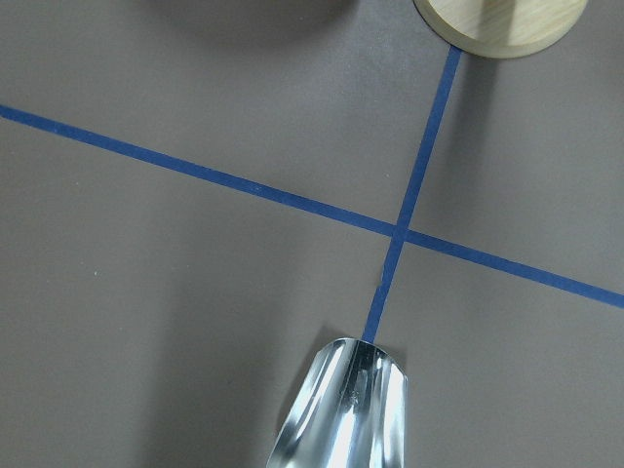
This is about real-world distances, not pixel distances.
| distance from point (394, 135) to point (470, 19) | 108 mm |
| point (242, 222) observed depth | 357 mm |
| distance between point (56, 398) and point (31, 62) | 268 mm |
